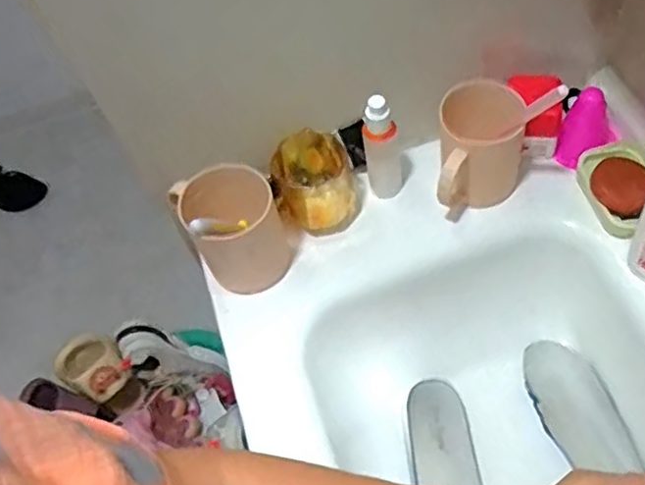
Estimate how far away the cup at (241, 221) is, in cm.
61.9
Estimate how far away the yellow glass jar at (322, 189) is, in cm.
68.3
